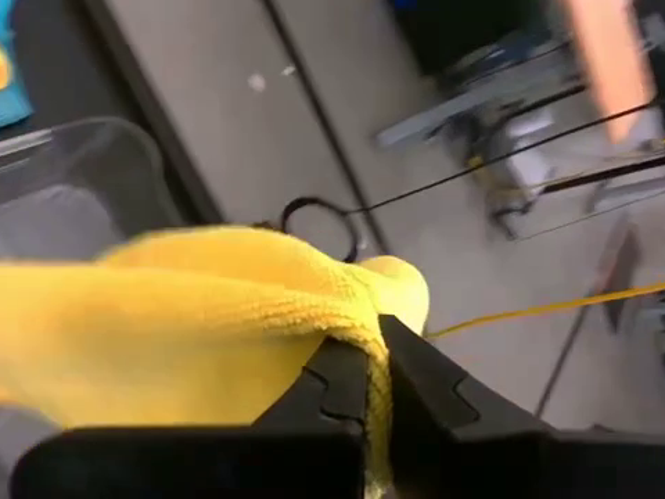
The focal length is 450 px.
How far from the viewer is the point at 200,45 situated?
4.903 feet

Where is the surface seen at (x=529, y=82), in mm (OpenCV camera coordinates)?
(1031, -871, 2344)

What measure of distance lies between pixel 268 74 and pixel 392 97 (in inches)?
30.30

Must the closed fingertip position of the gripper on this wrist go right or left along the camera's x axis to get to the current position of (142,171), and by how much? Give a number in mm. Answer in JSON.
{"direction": "left", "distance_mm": 179}

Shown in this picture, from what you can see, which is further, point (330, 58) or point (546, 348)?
point (546, 348)

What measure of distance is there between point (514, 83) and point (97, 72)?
230.1 centimetres

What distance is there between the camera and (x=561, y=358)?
3187 millimetres

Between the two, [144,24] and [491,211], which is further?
[491,211]

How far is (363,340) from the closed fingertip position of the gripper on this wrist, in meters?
0.023

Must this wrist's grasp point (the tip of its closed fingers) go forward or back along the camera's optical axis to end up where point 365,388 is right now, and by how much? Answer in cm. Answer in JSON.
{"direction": "back", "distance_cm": 4.0}

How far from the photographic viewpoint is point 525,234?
2.941m

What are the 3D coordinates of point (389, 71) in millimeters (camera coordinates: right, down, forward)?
(285, -885, 2237)

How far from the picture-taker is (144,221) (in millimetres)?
391

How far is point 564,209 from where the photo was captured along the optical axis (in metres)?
3.430

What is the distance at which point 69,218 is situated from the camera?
0.349m

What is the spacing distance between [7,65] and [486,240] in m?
2.640

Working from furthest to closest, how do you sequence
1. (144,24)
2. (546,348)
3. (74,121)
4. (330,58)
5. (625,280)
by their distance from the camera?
(625,280), (546,348), (330,58), (144,24), (74,121)

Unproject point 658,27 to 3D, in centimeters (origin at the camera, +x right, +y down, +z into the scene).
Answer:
(153.3, -104.5, 210.8)

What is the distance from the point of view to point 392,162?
214.0cm

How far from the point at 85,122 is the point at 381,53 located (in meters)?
2.083

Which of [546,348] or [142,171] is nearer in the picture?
[142,171]

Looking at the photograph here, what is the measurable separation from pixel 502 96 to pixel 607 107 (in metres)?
0.860

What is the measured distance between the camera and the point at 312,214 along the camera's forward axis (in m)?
1.593

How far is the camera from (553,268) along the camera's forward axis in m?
3.317

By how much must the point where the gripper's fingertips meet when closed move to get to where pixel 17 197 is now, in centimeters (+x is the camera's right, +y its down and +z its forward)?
(-24.2, -5.7, 21.7)

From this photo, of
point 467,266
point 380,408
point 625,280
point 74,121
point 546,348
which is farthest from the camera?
point 625,280

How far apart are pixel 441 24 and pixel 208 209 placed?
7.378ft
